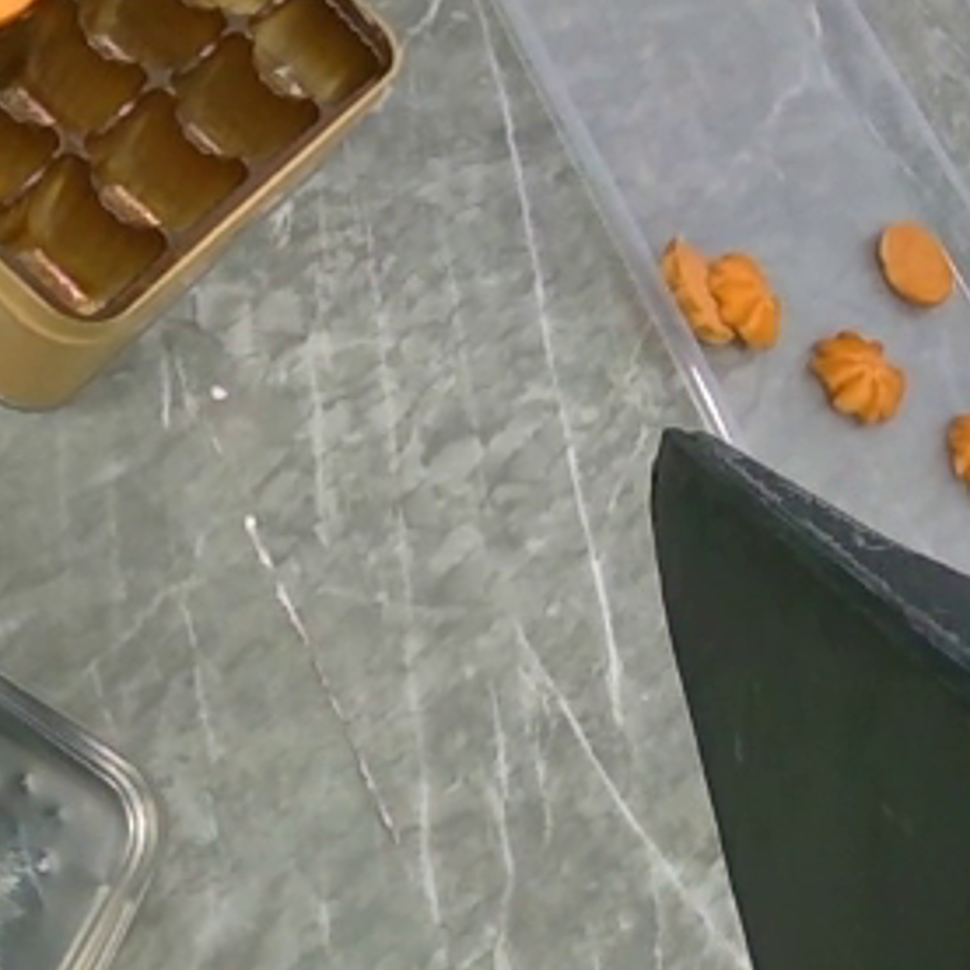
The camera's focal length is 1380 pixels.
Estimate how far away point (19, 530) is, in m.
0.397
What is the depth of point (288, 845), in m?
0.389
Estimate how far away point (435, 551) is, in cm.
45.8
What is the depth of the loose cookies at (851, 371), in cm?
57.4
